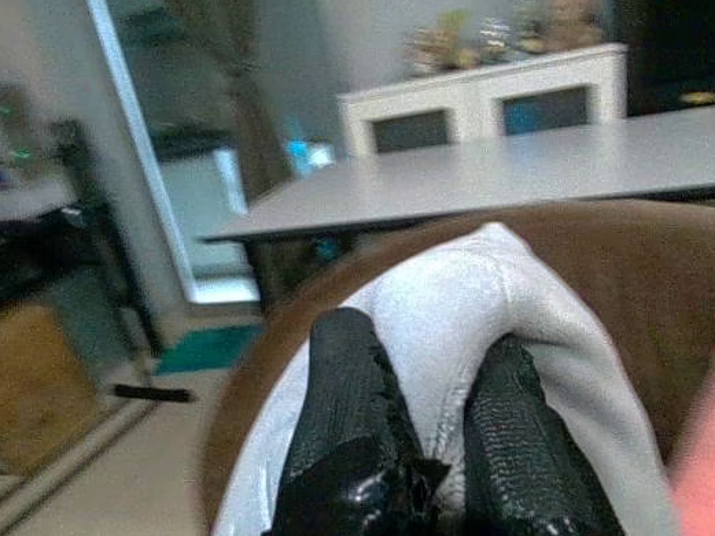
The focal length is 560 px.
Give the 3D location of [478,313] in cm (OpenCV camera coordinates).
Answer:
(1.6, 0.6, 7.4)

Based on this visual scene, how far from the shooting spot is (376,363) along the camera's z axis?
70mm

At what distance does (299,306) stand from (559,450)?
0.682 meters

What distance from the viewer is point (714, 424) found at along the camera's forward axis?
505 mm

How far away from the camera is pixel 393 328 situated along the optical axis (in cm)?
7.6

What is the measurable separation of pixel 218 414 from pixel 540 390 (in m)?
0.619

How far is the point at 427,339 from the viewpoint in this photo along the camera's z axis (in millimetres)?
72

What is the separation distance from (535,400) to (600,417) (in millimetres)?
38

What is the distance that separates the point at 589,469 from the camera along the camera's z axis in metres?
0.058

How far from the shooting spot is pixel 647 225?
2.337ft

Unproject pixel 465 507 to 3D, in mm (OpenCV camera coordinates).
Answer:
(12, 26, 60)

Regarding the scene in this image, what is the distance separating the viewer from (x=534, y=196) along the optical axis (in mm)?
876

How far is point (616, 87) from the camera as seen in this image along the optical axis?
129.0 centimetres

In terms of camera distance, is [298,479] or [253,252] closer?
[298,479]

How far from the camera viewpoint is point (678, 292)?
2.132 ft

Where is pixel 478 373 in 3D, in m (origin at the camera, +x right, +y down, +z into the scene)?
(0.015, 0.013, 0.070)

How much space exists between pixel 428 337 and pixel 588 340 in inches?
1.42

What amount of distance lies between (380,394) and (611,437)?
55mm
